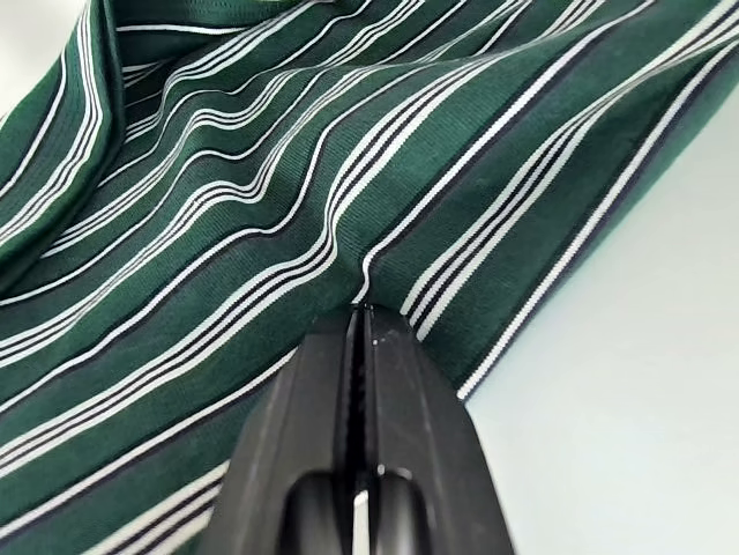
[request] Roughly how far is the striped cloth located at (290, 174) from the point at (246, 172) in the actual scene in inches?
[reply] Approximately 0.9 in.
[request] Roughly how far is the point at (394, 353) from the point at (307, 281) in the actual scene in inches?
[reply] Approximately 1.7 in.
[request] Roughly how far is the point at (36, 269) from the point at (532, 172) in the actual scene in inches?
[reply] Approximately 7.3 in.
